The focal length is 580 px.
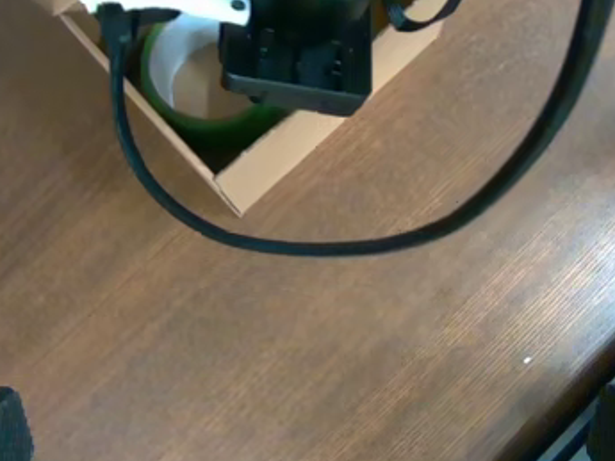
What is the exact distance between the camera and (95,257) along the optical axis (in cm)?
39.7

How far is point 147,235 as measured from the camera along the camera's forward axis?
15.68 inches

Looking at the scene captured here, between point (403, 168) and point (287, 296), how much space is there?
0.118m

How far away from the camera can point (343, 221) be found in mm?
394

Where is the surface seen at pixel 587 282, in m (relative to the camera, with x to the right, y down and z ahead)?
(0.186, 0.034, 0.380)

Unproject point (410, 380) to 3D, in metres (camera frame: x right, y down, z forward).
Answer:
(0.067, 0.097, 0.376)

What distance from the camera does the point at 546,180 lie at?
1.285 ft

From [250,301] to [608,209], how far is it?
25.0 centimetres

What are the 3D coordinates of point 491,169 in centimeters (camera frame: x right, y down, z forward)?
(12.6, -4.2, 39.5)

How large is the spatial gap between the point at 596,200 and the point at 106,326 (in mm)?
341

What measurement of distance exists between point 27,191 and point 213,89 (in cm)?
15.1

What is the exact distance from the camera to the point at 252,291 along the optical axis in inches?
15.34

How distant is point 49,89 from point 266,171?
0.597 feet

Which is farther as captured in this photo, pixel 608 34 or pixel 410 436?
pixel 608 34

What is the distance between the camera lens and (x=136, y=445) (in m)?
0.377

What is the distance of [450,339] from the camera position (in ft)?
1.244

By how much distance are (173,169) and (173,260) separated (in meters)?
0.063

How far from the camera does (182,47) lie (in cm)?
37.0

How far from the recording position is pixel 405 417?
373 mm

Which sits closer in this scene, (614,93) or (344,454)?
(344,454)
